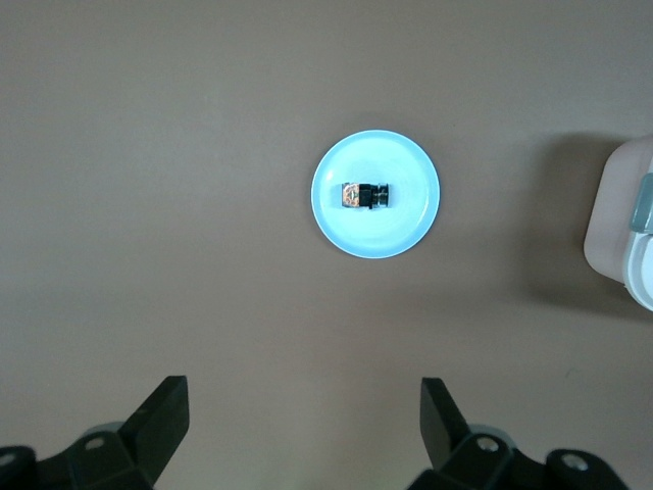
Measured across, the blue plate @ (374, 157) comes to 187 mm.
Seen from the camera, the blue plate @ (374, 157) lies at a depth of 580 mm.
